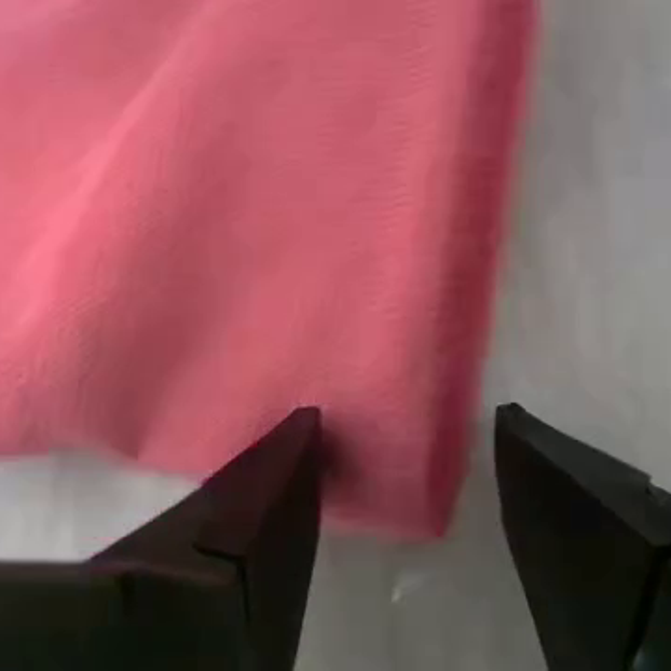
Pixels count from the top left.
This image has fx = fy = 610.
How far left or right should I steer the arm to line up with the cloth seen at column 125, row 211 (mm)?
About 58 mm to the left, I think.

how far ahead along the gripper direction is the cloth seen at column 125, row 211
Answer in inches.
1.2 in along the approach axis.

